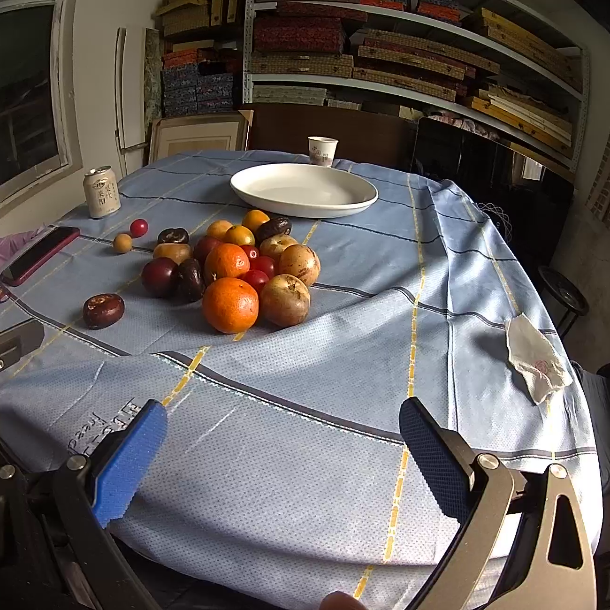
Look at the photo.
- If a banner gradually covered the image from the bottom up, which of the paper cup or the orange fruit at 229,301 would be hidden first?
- The orange fruit
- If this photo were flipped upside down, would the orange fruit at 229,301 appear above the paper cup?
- Yes
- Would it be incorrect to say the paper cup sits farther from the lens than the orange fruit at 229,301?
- No
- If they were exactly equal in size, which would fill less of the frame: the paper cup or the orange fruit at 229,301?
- The paper cup
